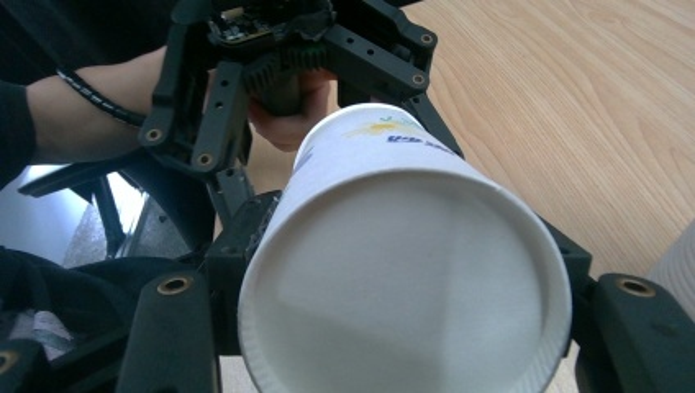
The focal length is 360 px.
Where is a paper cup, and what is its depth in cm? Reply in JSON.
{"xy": [407, 287], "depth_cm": 6.8}
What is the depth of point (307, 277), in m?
0.067
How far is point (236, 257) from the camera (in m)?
0.076
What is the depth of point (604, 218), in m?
0.218
